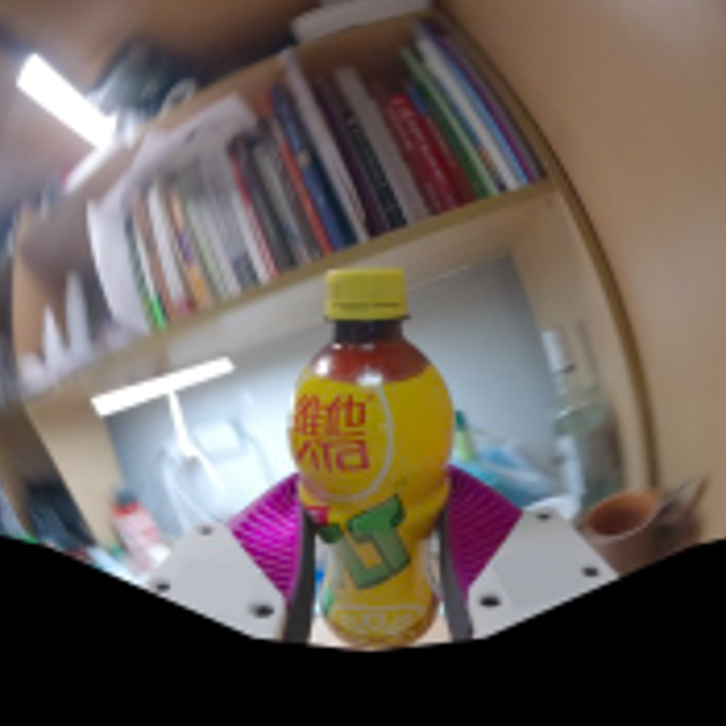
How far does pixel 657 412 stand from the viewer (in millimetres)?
308

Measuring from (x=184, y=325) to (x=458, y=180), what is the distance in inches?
15.43

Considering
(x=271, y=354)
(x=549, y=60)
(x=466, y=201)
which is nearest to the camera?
(x=549, y=60)

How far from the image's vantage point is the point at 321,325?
0.753 meters

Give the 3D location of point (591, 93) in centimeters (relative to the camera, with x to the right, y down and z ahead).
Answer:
(21.8, -24.7, 21.5)

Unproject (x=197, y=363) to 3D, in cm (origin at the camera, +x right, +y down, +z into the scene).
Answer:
(-29.7, 0.6, 60.4)

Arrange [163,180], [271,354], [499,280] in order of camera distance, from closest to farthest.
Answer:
[163,180] → [499,280] → [271,354]

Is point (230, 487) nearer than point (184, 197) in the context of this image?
No

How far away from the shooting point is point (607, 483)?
1.254ft

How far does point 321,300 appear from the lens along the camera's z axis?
1.619 feet

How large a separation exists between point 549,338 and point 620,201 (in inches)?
7.93

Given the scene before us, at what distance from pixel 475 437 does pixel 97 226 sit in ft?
2.348

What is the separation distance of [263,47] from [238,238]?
446 mm

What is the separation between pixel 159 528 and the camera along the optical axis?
0.757 meters

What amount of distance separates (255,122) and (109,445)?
814 mm

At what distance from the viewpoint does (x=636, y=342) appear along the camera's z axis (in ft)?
1.054

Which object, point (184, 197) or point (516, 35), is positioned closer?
point (516, 35)

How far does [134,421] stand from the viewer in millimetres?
778

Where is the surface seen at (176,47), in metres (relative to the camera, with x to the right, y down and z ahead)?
(-0.357, -0.562, 0.395)

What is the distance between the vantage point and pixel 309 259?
43.3cm

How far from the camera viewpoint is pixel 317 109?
38.0 centimetres

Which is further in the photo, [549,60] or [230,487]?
[230,487]

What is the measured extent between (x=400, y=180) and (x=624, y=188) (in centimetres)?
25.6
